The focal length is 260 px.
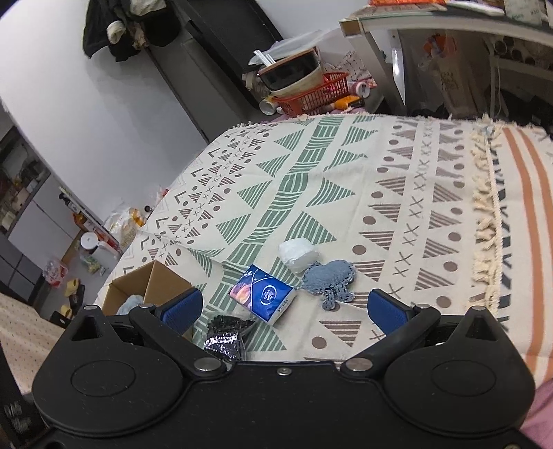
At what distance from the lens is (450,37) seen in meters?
0.451

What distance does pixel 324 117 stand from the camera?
22.02 inches

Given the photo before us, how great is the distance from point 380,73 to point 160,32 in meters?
1.156

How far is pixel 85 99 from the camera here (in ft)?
3.232

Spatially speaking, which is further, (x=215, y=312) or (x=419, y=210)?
(x=215, y=312)

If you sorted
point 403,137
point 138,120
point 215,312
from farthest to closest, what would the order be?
point 138,120 → point 403,137 → point 215,312

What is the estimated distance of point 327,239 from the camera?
1.138 ft

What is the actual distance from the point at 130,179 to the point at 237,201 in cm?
119.9

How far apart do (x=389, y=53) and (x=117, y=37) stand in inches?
48.81

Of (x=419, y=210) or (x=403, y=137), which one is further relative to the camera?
(x=403, y=137)

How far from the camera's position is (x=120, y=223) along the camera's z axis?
1182 millimetres

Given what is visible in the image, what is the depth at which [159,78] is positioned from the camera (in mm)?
1327

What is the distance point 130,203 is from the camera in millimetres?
1366

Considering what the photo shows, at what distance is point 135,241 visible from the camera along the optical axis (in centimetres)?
59.4

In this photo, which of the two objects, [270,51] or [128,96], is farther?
[128,96]

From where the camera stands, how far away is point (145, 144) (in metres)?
1.379

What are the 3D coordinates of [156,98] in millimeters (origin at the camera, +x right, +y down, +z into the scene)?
(-812, -826, 1359)

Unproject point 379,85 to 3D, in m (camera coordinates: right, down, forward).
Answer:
(0.251, -0.371, 0.569)

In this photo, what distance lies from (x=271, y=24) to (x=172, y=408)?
1.130 metres

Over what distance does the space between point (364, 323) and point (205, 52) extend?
88.1 cm

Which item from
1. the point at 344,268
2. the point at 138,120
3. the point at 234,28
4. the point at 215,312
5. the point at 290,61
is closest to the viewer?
the point at 344,268

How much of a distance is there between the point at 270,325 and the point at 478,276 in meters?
0.246

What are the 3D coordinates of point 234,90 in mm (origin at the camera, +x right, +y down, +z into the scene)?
(-164, -462, 771)
